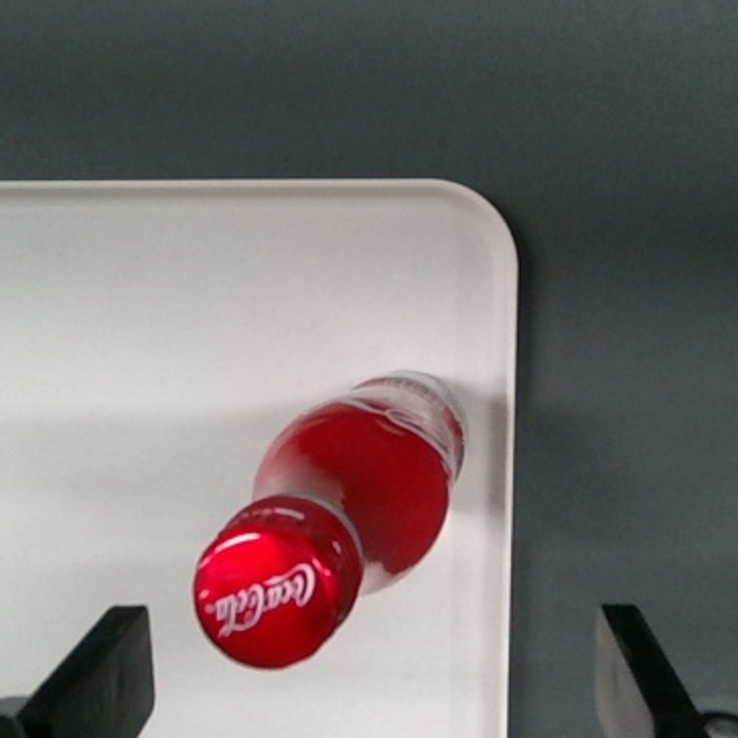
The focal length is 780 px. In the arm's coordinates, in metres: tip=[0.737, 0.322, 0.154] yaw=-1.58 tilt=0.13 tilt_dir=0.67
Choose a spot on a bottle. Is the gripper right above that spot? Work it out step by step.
Bottle: pixel (331, 522)
Spot straight below the gripper: (383, 580)
Offset right in the image ≈ -0.005 m
Offset up in the image ≈ 0.021 m
Image right, in the arm's axes = (cos(yaw), sin(yaw)) = (cos(-1.58), sin(-1.58)) = (-0.009, -1.000)
Image up, in the arm's axes = (-sin(yaw), cos(yaw)) = (1.000, -0.009)
Move = offset right × image right + offset up × image up = -0.005 × (-0.009, -1.000) + 0.021 × (1.000, -0.009) = (0.021, 0.005) m
Target = tip + move = (0.737, 0.322) + (0.021, 0.005) = (0.758, 0.327) m
Distance to move = √(0.021² + 0.005²) = 0.022 m
Lined up (within 0.02 m)? 0.022 ≥ 0.02, so no
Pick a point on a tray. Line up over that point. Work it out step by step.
Tray: pixel (1, 374)
Spot straight below the gripper: (383, 580)
Offset right in the image ≈ -0.183 m
Offset up in the image ≈ 0.043 m
Image right, in the arm's axes = (cos(yaw), sin(yaw)) = (cos(-1.58), sin(-1.58)) = (-0.009, -1.000)
Image up, in the arm's axes = (-sin(yaw), cos(yaw)) = (1.000, -0.009)
Move = offset right × image right + offset up × image up = -0.183 × (-0.009, -1.000) + 0.043 × (1.000, -0.009) = (0.045, 0.183) m
Target = tip + move = (0.737, 0.322) + (0.045, 0.183) = (0.782, 0.505) m
Distance to move = √(0.045² + 0.183²) = 0.188 m
Lined up already (within 0.02 m)? 0.188 ≥ 0.02, so no
